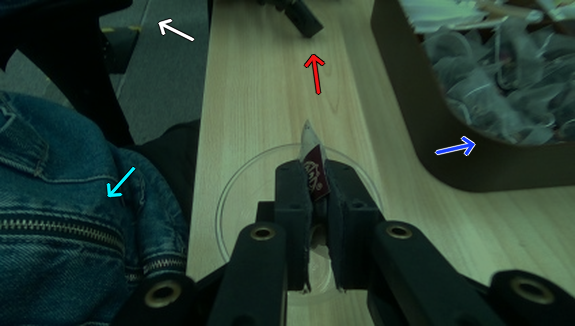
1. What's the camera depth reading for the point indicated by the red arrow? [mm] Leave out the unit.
313
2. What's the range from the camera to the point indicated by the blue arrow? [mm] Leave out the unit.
186
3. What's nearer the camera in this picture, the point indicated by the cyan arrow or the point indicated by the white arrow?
point indicated by the cyan arrow
